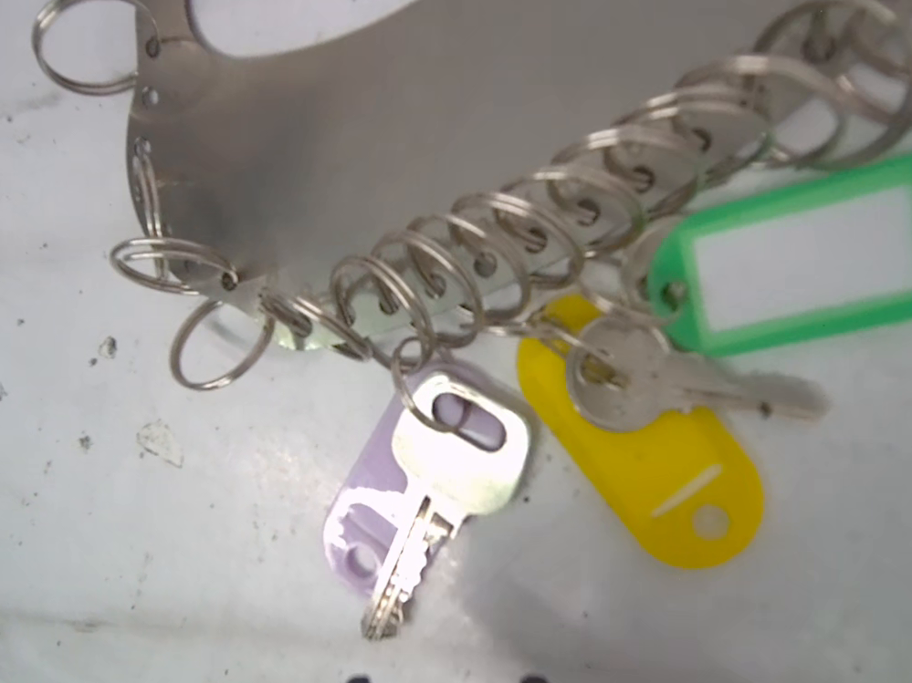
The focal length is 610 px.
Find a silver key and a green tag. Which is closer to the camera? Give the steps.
Silver key: pixel (460, 476), depth ~ 11.5 cm
Green tag: pixel (880, 244), depth ~ 9.0 cm
Comparison: 9.0 < 11.5
Closer: green tag
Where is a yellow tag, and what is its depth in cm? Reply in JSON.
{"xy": [674, 476], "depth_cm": 10.1}
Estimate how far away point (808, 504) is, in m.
0.097
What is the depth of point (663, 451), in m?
0.101
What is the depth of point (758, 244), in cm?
9.6
